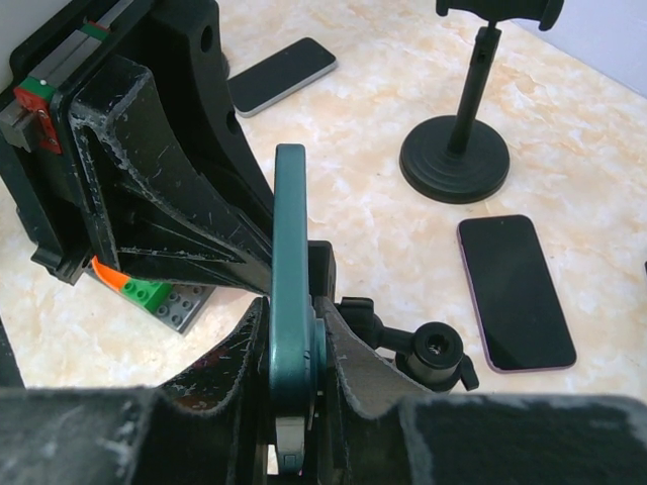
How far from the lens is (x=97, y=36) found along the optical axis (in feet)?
0.354

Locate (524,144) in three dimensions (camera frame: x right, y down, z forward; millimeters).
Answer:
(219, -107, 484)

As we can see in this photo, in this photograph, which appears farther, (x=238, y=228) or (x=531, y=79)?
(x=531, y=79)

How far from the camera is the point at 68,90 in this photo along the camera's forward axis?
98 mm

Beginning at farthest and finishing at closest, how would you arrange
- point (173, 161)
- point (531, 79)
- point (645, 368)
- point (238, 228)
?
point (531, 79) → point (645, 368) → point (238, 228) → point (173, 161)

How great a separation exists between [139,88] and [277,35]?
0.563 meters

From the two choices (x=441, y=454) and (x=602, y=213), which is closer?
(x=441, y=454)

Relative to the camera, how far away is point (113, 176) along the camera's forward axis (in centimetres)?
12.6

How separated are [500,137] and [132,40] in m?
0.430

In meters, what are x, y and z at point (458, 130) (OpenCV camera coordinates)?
(0.132, -0.110, 0.434)

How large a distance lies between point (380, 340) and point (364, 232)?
0.234 m

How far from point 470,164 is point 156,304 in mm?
339

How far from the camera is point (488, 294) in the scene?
0.392m

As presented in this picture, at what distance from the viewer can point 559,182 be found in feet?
1.497

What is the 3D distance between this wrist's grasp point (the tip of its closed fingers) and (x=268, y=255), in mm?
31

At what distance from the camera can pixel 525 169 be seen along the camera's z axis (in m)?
0.467

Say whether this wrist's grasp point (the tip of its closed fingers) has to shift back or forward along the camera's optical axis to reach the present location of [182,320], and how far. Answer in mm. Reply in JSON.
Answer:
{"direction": "forward", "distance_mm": 247}

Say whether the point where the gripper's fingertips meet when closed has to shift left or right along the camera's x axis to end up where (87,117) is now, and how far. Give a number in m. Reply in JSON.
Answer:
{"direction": "left", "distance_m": 0.045}

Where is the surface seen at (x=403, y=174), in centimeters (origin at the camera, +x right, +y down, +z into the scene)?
(8.5, -7.2, 46.9)

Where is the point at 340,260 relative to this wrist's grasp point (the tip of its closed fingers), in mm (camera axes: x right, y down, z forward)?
(25, -4, 277)

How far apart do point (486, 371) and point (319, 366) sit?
31.3 cm

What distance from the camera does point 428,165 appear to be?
1.497ft

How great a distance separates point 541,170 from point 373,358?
44.5 centimetres

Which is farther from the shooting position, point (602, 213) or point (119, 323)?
point (602, 213)

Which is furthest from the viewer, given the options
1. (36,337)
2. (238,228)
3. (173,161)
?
(36,337)

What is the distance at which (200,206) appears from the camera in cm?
14.3

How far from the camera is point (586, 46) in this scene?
1.744 feet
